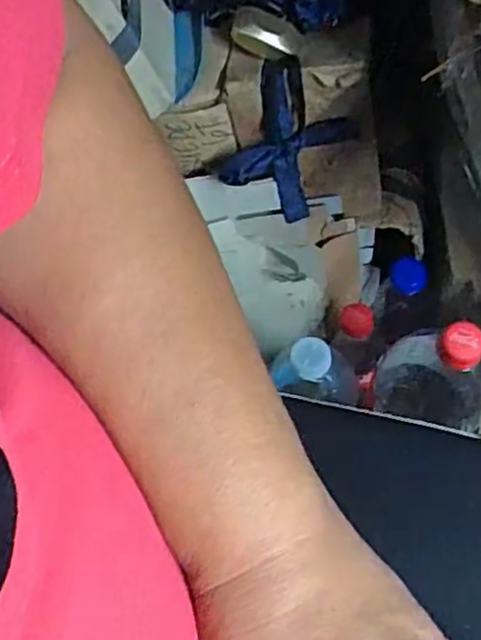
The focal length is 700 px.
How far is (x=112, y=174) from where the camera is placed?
25.6cm

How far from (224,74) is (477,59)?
0.673ft

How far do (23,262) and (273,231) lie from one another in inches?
14.87

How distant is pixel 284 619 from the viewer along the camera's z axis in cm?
21.9

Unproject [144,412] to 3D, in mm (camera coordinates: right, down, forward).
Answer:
(-31, 31, 235)

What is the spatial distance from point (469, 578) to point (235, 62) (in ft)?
1.34

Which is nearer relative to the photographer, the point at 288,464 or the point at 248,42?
the point at 288,464

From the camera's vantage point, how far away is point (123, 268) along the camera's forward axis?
0.24m

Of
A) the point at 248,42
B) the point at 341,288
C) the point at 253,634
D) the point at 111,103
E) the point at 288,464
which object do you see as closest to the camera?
the point at 253,634

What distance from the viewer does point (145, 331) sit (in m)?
0.24

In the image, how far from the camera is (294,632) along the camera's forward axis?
0.711ft

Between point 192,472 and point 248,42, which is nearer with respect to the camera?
point 192,472

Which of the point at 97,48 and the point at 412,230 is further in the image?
the point at 412,230

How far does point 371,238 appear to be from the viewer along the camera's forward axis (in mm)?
641

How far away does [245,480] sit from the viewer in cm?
23.1

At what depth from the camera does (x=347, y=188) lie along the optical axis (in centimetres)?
60.4

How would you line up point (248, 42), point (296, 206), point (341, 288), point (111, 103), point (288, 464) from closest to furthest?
1. point (288, 464)
2. point (111, 103)
3. point (248, 42)
4. point (296, 206)
5. point (341, 288)

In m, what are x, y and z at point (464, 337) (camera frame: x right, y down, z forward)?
(0.152, 0.012, 0.466)

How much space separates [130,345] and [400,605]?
0.13 meters

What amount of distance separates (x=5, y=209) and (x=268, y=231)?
387 mm

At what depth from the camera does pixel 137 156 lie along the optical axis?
0.878 ft

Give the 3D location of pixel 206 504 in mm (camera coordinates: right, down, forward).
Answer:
(-11, 61, 230)

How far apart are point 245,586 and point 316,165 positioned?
1.372 ft
